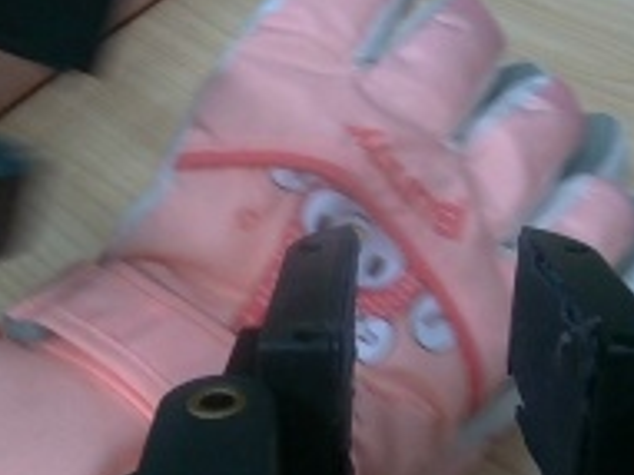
[INFO] pixel of the pink glove: column 419, row 224
[INFO] the spot at pixel column 502, row 210 → the spot at pixel column 542, row 141 length: 0.03 meters.
[INFO] distance camera to the spot at pixel column 94, row 127: 0.30 meters.
